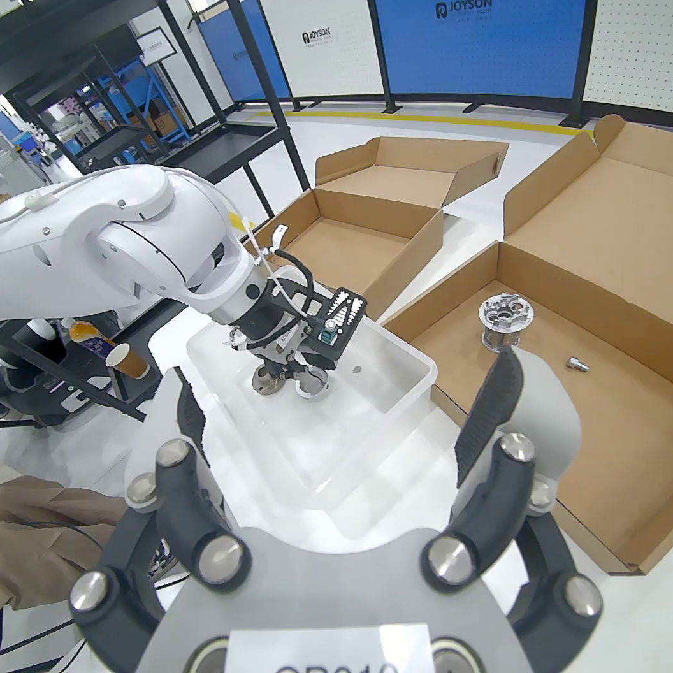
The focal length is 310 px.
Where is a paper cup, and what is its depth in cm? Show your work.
Position in the image: (122, 358)
Endpoints: (112, 350), (141, 378)
Size in pixels = √((141 − 112)² + (378 − 350)²) = 40 px
Actual size ≈ 11.3 cm
Distance = focal length × actual size ÷ size in pixels = 310 × 11.3 ÷ 40 = 87.6 cm
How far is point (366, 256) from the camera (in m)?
0.57
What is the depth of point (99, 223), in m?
0.22
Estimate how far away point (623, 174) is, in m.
0.38
